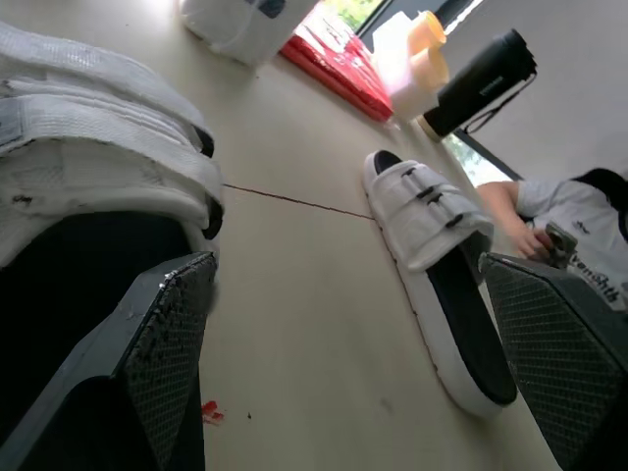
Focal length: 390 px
How far into the scene is the surface at <555, 191>, counting from the camera?
99.8 centimetres
What's the camera's distance to the surface at <104, 76>?
12.4 centimetres
Say which is more distant from the camera: the surface at <348, 366> or the surface at <360, 73>.
the surface at <360, 73>
what depth is the surface at <191, 46> at
28.8 centimetres
Tell me the distance between the camera and the surface at <407, 215>.
33.1 centimetres
Please estimate how far the surface at <191, 46> lies from the surface at <360, 73>.
28.3 centimetres
How far off is the surface at <589, 255> from whoever took this picture?
93.0 centimetres
